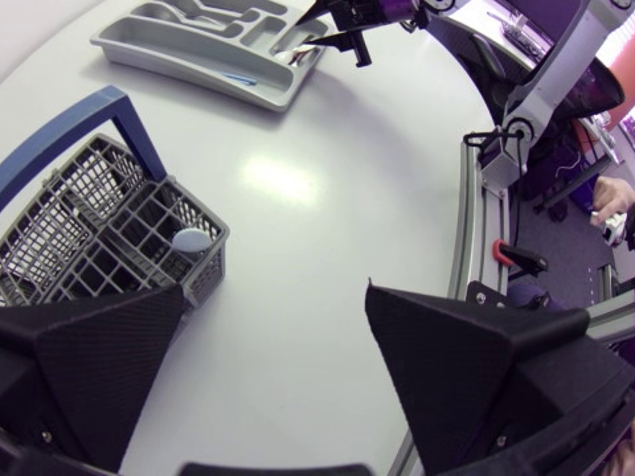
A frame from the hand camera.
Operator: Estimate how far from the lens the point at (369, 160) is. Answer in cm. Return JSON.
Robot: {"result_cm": 40.4}
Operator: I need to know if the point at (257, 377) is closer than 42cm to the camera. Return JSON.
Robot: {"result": true}
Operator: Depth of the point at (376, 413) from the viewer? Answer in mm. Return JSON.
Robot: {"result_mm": 288}
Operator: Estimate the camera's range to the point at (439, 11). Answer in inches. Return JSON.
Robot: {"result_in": 11.3}
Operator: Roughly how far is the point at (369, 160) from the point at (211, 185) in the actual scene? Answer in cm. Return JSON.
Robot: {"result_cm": 21.6}
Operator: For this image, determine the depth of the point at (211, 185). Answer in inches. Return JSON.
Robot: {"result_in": 12.9}
